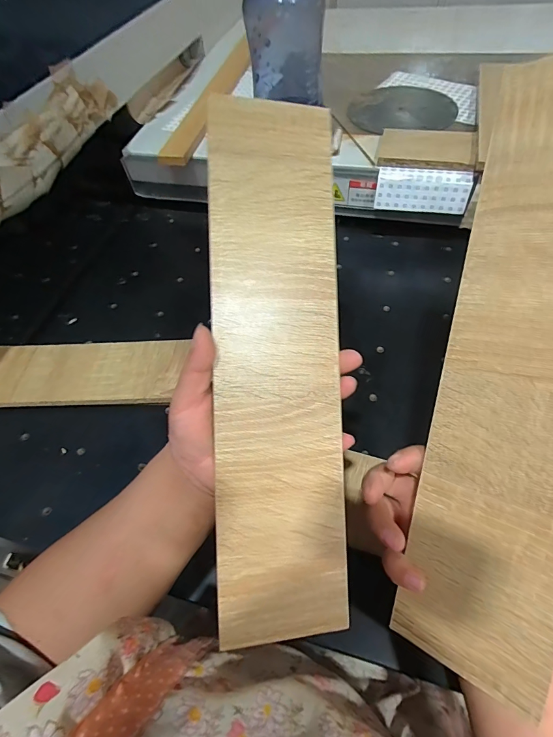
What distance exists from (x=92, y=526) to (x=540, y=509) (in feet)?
0.995

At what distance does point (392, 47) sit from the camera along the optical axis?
2.596 feet

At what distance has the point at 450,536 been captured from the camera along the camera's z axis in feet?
0.794

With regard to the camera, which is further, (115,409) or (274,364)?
(115,409)

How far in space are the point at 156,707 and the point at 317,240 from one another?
299 millimetres

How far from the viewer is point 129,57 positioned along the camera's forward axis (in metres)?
0.641

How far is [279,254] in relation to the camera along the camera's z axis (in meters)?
0.266

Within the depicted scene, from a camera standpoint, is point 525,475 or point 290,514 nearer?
point 525,475

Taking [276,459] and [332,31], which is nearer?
[276,459]

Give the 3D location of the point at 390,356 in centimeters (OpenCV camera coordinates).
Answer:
(15.3, -1.6, 49.5)

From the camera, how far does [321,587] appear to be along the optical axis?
0.851 ft

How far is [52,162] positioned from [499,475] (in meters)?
0.660

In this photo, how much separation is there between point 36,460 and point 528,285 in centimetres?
53.2

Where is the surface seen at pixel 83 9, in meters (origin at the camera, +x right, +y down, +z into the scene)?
(-0.319, -0.595, 0.614)

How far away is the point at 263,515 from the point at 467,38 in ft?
3.508

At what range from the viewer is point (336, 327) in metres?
0.270

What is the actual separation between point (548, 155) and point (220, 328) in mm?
221

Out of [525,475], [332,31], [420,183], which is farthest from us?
[332,31]

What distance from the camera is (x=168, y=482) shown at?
0.874ft

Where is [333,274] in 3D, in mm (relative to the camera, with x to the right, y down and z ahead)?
(42, -69, 273)

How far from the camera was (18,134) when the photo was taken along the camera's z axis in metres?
0.478

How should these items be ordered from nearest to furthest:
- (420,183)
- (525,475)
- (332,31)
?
(525,475) < (420,183) < (332,31)

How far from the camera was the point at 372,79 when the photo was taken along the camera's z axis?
723 millimetres
